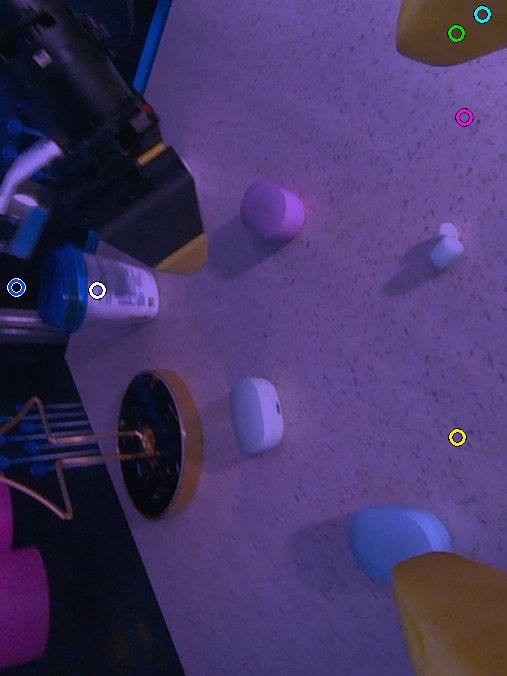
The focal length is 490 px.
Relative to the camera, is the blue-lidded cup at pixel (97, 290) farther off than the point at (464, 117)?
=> yes
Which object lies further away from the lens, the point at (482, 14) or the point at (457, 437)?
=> the point at (457, 437)
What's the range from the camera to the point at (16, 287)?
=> 29.9 in
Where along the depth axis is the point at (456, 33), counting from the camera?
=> 3.2 in
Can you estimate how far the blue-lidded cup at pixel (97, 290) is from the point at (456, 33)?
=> 18.1 in
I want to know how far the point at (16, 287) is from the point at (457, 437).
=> 27.5 in
